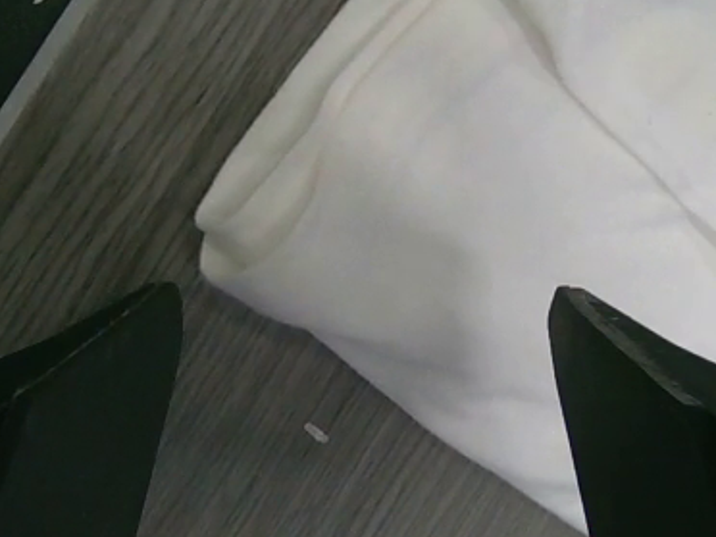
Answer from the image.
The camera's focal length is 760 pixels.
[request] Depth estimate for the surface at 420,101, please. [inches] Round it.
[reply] 6 in
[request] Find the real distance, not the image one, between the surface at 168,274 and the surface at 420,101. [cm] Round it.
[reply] 6 cm
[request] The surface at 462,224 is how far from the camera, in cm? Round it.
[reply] 18 cm
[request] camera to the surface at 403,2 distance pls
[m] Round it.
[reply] 0.15 m
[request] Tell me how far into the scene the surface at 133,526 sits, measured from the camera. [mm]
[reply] 131 mm
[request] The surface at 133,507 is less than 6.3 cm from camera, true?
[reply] No
